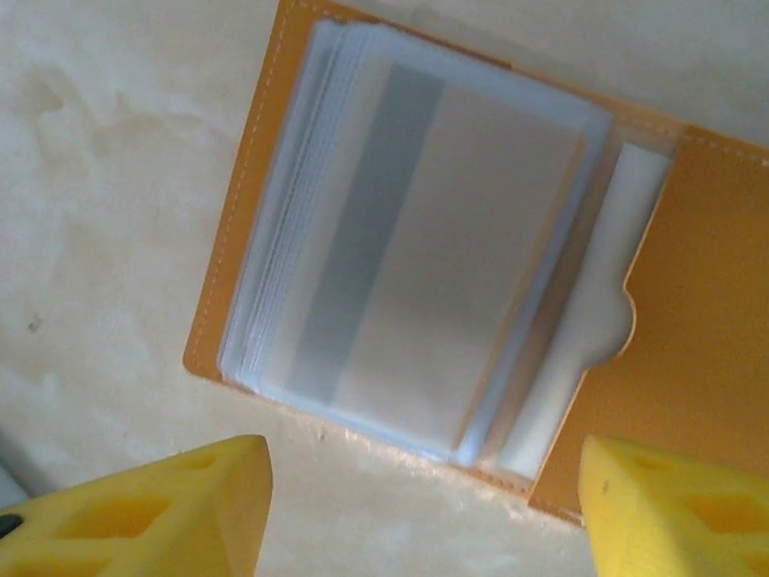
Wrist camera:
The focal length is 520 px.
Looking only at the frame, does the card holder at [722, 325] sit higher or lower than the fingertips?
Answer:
higher
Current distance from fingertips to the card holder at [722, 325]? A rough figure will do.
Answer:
8 cm
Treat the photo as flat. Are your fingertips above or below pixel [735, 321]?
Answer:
below
